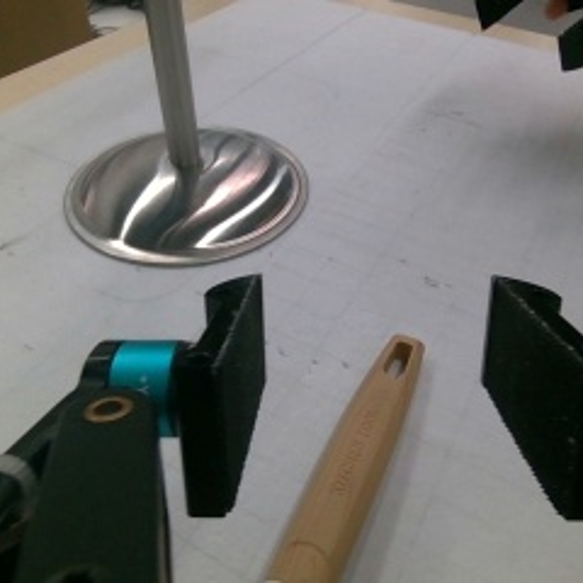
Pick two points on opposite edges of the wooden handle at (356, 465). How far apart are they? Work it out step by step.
Actual span ≈ 2.3 cm
Endpoints: (323, 450), (382, 478)
Span in the image = sqrt((382 - 323)^2 + (478 - 450)^2) = 65 px
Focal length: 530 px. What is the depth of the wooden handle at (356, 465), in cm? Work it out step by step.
Depth = focal length * actual span / span in the image = 530 * 2.3 / 65 = 18.8 cm
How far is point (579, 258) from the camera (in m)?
0.30
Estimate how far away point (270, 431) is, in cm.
21.3
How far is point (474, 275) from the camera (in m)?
0.29
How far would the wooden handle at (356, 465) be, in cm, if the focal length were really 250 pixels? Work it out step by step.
Depth = focal length * actual span / span in the image = 250 * 2.3 / 65 = 8.8 cm
